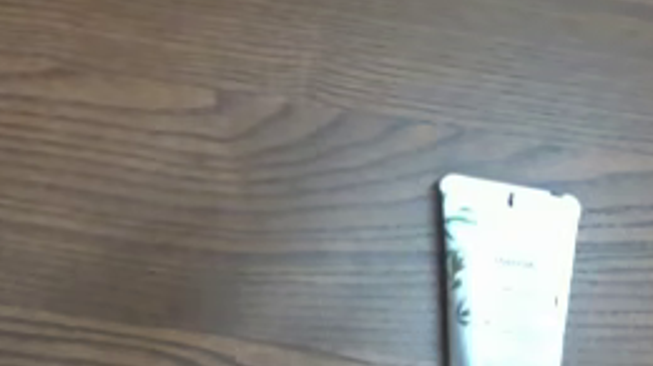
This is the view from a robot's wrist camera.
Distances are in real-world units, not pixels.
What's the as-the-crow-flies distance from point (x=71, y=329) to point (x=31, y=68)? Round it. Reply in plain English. Between point (x=71, y=329) and point (x=31, y=68), the distance is 5 inches.
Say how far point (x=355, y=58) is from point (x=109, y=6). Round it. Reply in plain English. The straight-line distance between point (x=355, y=58) and point (x=109, y=6) is 5 inches.
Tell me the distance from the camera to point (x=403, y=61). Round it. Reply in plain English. Seen from the camera, point (x=403, y=61) lies at a depth of 17 inches.
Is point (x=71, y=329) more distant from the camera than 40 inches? No.
